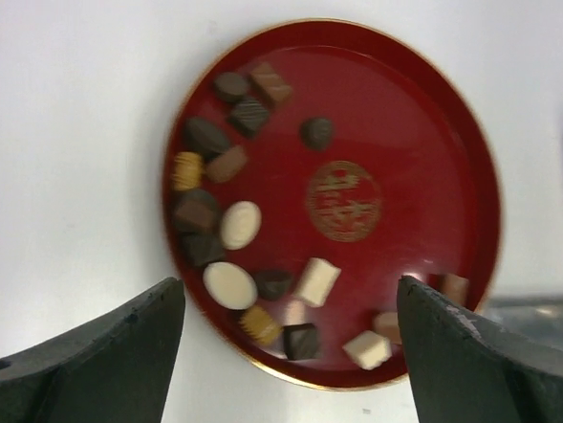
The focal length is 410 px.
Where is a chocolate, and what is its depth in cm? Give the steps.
Position in the image: (241, 226)
Edge pixels: (235, 249), (246, 201)
Size in pixels = sqrt((246 - 235)**2 + (249 - 201)**2) = 49 px
Physical size ~ 3.7 cm
Distance = focal length * physical size / size in pixels = 410 * 3.7 / 49 = 31.0 cm
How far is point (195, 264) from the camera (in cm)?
29.6
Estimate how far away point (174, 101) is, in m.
0.32
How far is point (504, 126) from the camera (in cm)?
42.8
